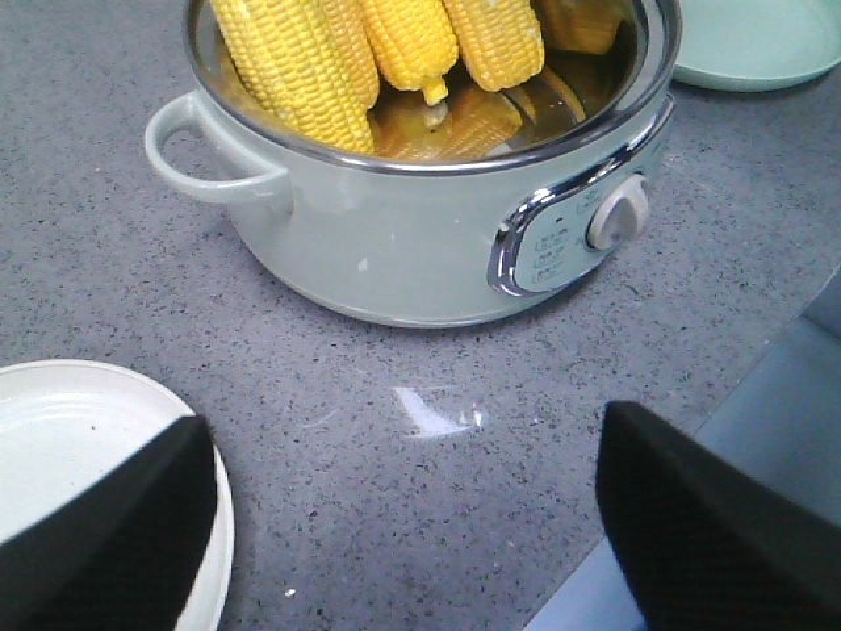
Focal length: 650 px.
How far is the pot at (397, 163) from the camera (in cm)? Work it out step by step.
Actual size ≈ 22.8 cm
Edge pixels: (151, 163), (659, 163)
Apparent size = 659 − 151 = 508 px
Distance from the camera = focal length × actual size ÷ apparent size = 650 × 22.8 ÷ 508 = 29.2 cm
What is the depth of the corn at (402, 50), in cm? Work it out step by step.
Actual size ≈ 4.7 cm
Edge pixels: (374, 57), (455, 39)
Apparent size = √((455 − 374)² + (57 − 39)²) = 83 px
Distance from the camera = focal length × actual size ÷ apparent size = 650 × 4.7 ÷ 83 = 36.8 cm
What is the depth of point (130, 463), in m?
0.095
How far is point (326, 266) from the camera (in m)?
0.314
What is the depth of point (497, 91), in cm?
41.0
